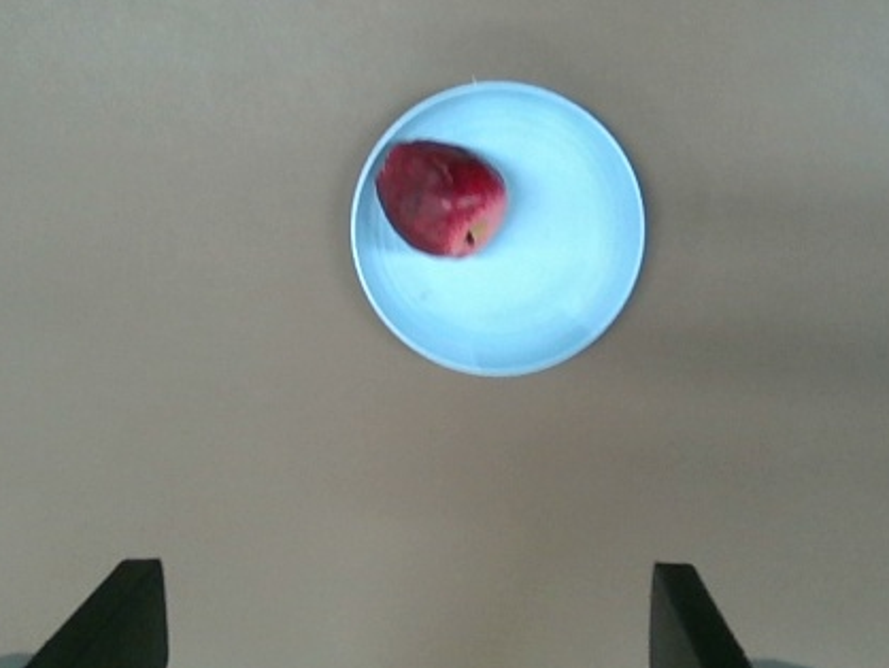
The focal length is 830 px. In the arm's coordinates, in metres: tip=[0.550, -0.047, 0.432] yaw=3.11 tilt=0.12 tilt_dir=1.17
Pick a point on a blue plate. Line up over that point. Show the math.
Blue plate: at (507, 311)
Spot straight below the gripper: (470, 270)
Offset right in the image ≈ 0.026 m
Offset up in the image ≈ -0.030 m
Image right, in the arm's axes = (cos(yaw), sin(yaw)) = (cos(3.11), sin(3.11)) = (-1.000, 0.032)
Image up, in the arm's axes = (-sin(yaw), cos(yaw)) = (-0.032, -1.000)
Move = offset right · image right + offset up · image up = 0.026 · (-1.000, 0.032) + (-0.030) · (-0.032, -1.000) = (-0.025, 0.031) m
Goal = tip + move = (0.550, -0.047) + (-0.025, 0.031) = (0.525, -0.016) m
Length of the move = √((-0.025)² + 0.031²) = 0.040 m
Lined up before moving (within 0.02 m)? 0.040 ≥ 0.02, so no
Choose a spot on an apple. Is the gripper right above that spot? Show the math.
Apple: at (441, 194)
Spot straight below the gripper: (470, 270)
Offset right in the image ≈ -0.014 m
Offset up in the image ≈ 0.059 m
Image right, in the arm's axes = (cos(yaw), sin(yaw)) = (cos(3.11), sin(3.11)) = (-1.000, 0.032)
Image up, in the arm's axes = (-sin(yaw), cos(yaw)) = (-0.032, -1.000)
Move = offset right · image right + offset up · image up = -0.014 · (-1.000, 0.032) + 0.059 · (-0.032, -1.000) = (0.012, -0.059) m
Goal = tip + move = (0.550, -0.047) + (0.012, -0.059) = (0.562, -0.106) m
Length of the move = √(0.012² + (-0.059)²) = 0.060 m
Lined up (within 0.02 m)? 0.060 ≥ 0.02, so no
